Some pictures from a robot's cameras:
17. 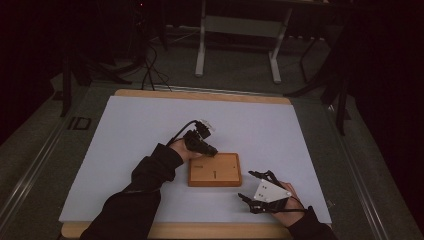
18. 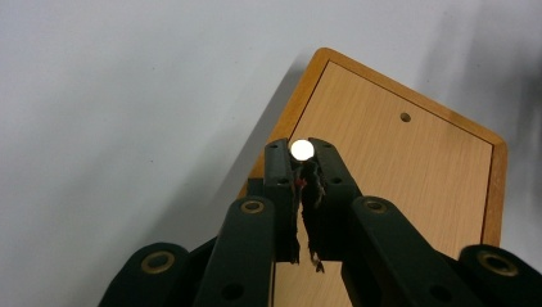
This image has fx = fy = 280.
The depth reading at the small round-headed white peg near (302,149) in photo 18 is 9.0 centimetres.
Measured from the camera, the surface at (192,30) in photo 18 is 16.1 centimetres away.
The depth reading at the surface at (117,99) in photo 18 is 13.7 centimetres.
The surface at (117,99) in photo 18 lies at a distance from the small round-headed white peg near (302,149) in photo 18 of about 10.1 centimetres.
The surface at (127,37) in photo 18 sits 14.9 centimetres from the camera.
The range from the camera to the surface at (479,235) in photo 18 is 13.9 centimetres.
